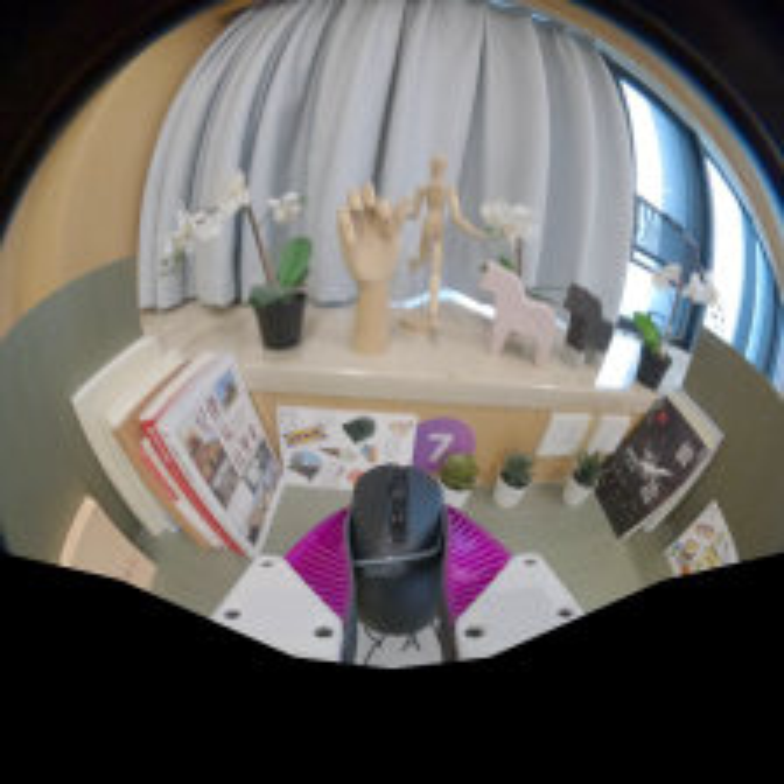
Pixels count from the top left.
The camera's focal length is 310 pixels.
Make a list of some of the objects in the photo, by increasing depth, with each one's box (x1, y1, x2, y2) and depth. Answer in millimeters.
- book: [140, 354, 280, 556], 309 mm
- wooden hand model: [336, 186, 410, 354], 367 mm
- white orchid potted plant: [161, 172, 312, 350], 397 mm
- wooden mannequin figure: [402, 154, 483, 332], 423 mm
- white orchid potted plant: [480, 200, 556, 304], 430 mm
- small potted succulent: [438, 452, 480, 508], 439 mm
- small potted succulent: [564, 452, 606, 508], 448 mm
- white horse figurine: [480, 262, 556, 368], 449 mm
- sticker sheet: [276, 406, 416, 490], 456 mm
- small potted succulent: [494, 455, 536, 508], 460 mm

